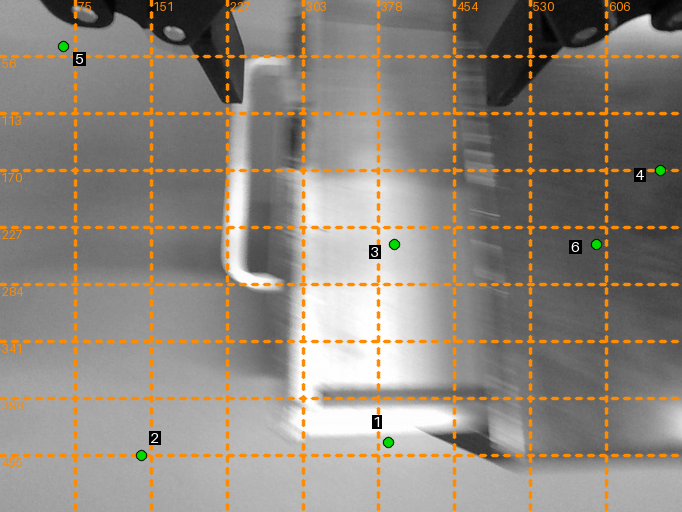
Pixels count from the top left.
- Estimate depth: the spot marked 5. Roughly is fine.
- approx. 43 cm
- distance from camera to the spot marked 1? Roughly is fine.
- approx. 38 cm
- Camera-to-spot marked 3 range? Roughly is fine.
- approx. 28 cm
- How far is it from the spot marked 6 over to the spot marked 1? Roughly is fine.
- approx. 26 cm
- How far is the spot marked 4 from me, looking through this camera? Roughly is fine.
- approx. 25 cm
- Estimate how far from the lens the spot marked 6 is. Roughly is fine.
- approx. 23 cm
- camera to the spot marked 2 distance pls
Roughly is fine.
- approx. 35 cm
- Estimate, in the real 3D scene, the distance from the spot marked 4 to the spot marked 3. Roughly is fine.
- approx. 17 cm
